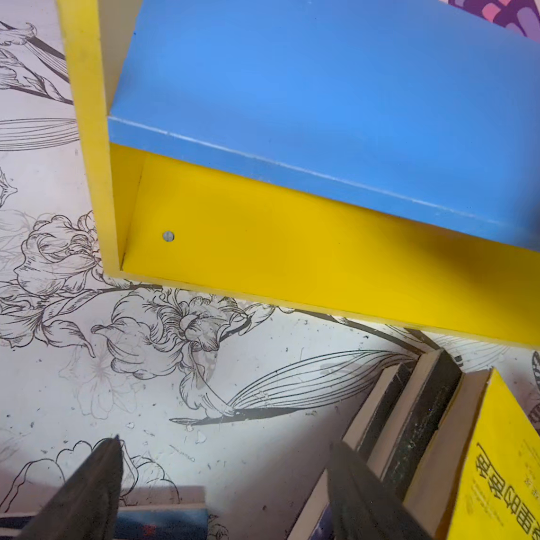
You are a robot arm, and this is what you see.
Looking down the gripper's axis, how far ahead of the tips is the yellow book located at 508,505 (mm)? 49 mm in the pointing direction.
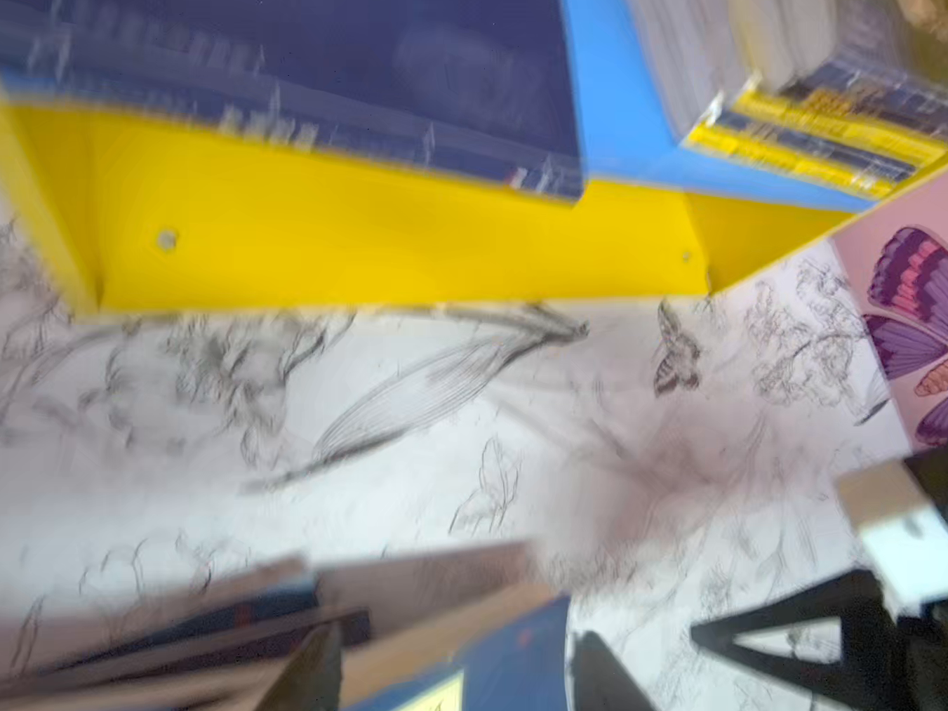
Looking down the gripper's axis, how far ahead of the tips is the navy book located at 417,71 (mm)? 131 mm in the pointing direction.
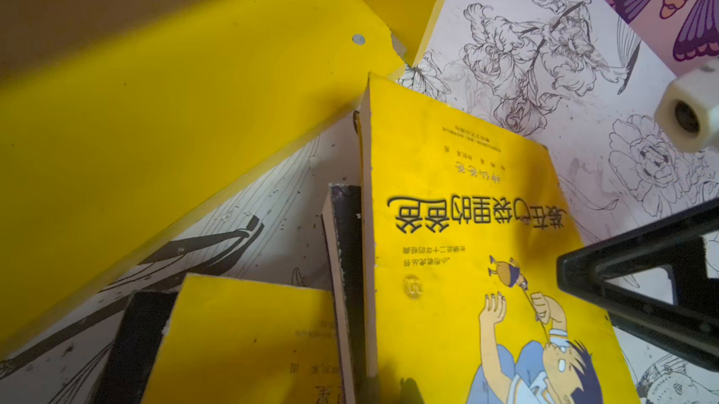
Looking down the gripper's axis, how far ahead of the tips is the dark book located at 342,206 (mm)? 61 mm in the pointing direction.
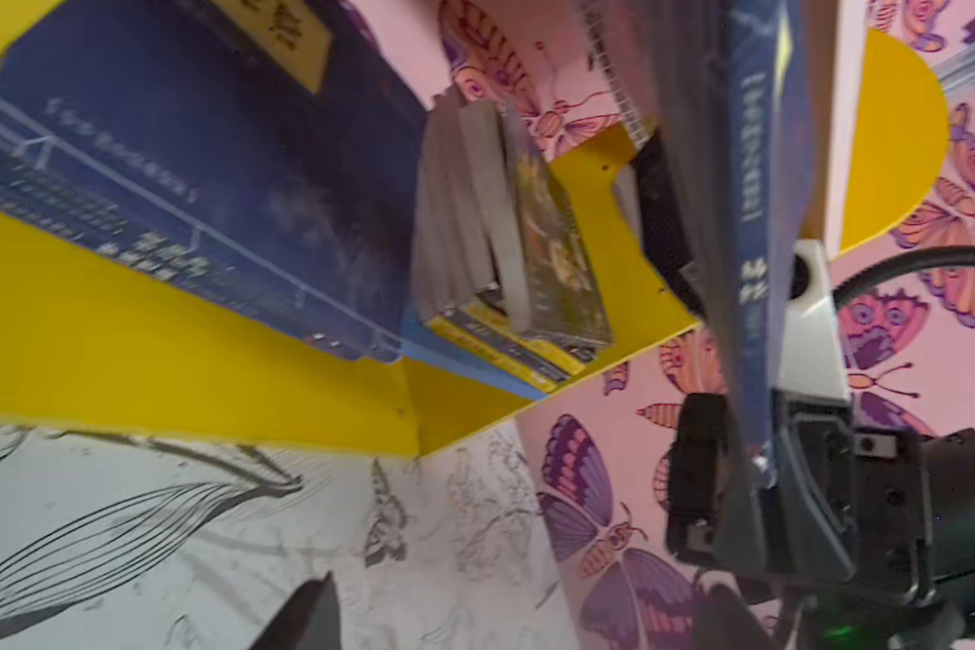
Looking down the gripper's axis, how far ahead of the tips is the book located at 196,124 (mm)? 149 mm in the pointing direction.
